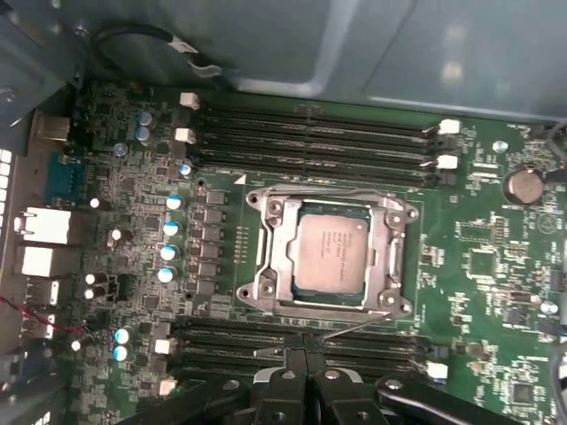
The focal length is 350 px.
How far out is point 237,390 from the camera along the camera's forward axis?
0.103 meters

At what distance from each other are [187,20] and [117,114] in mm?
86

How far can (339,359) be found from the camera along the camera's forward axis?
0.204m

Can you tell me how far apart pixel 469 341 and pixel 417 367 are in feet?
0.129

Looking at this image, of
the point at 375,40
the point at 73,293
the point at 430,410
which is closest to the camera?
the point at 430,410

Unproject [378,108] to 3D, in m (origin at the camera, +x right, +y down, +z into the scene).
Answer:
(0.059, -0.067, 0.217)

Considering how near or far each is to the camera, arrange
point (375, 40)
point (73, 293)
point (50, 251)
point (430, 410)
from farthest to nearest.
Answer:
point (73, 293)
point (50, 251)
point (375, 40)
point (430, 410)

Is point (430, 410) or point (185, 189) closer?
point (430, 410)

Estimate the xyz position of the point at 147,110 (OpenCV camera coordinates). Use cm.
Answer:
(-8.4, -6.6, 21.4)

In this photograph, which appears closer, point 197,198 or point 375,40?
point 375,40

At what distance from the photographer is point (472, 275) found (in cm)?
21.3

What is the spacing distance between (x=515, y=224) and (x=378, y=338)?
11.1 centimetres

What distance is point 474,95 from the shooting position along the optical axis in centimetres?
19.5

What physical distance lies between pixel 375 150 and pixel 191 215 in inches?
4.66

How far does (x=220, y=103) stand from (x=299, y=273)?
114 mm

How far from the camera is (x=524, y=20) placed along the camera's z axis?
131mm

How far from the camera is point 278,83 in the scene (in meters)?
0.212

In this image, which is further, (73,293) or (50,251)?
(73,293)

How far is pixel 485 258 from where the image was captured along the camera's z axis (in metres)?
0.214

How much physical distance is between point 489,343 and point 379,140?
140 mm

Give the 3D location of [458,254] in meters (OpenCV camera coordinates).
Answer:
(0.107, 0.023, 0.214)

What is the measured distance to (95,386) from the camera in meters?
0.203

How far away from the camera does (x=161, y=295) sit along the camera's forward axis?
207 millimetres
